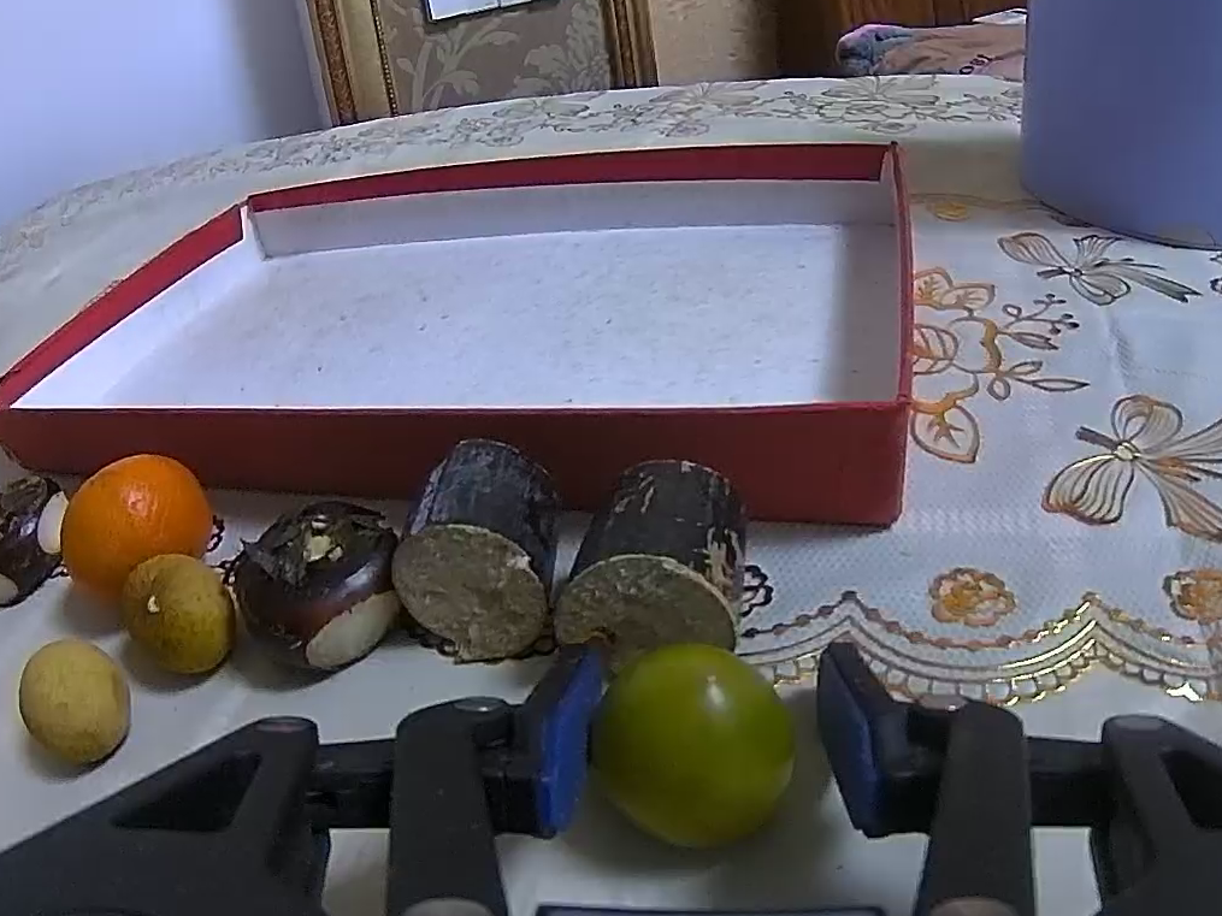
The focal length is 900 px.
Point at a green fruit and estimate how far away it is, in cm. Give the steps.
Position in the image: (694, 743)
Edges: (600, 711), (790, 780)
Size in pixels = sqrt((790 - 600)^2 + (780 - 711)^2) = 202 px
Real size ≈ 2.9 cm
Depth = focal length * real size / size in pixels = 900 * 2.9 / 202 = 12.9 cm
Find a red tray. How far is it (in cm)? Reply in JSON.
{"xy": [447, 441], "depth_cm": 20.5}
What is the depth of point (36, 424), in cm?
23.8
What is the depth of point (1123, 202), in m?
0.33
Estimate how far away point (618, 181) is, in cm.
36.0
